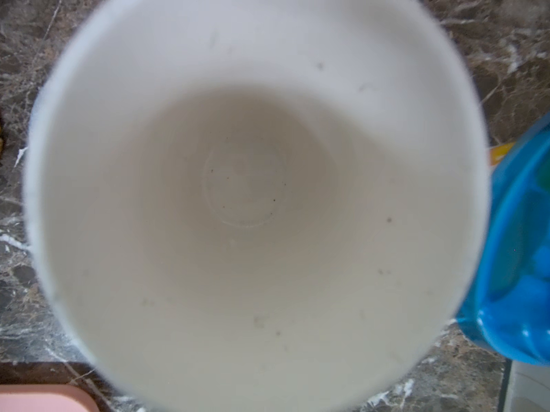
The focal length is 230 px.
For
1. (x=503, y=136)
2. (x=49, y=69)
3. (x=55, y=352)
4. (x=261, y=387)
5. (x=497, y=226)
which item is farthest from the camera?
(x=503, y=136)

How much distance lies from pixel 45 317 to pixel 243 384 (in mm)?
203

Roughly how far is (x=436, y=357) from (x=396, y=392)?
0.046 meters

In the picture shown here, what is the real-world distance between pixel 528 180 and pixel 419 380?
20.7 cm

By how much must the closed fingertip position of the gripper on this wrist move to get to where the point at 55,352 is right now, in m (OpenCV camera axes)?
(-0.165, 0.060, 0.075)

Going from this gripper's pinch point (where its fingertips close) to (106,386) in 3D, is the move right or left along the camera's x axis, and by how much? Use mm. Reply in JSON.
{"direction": "left", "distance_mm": 130}

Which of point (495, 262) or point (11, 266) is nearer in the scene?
point (495, 262)

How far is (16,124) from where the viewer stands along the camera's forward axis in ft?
0.473

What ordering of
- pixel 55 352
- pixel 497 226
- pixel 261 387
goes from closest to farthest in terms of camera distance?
pixel 261 387 < pixel 497 226 < pixel 55 352

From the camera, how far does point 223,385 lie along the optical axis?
60mm

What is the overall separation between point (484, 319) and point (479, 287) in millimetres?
12

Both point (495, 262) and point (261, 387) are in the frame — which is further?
point (495, 262)

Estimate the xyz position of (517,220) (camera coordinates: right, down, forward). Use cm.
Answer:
(8.6, 0.5, 9.1)

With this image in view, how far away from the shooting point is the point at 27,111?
145 millimetres

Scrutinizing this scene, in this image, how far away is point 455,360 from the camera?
0.736 feet

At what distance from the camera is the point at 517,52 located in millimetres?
194

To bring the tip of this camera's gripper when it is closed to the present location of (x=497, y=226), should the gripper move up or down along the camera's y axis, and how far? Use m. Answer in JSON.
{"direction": "up", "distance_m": 0.043}

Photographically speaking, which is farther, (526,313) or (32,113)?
(32,113)

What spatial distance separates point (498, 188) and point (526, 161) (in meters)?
0.011

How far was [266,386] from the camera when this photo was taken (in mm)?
61

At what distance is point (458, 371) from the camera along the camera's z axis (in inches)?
8.92

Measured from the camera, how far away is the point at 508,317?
9.4 cm

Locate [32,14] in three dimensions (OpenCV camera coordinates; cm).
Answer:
(-16.2, -12.0, 13.9)

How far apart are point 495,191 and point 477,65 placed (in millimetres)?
152

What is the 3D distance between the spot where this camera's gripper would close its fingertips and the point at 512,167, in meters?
0.116

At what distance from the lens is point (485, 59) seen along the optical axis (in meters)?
0.191

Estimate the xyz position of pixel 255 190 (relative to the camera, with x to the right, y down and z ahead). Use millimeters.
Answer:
(-12, -9, 139)
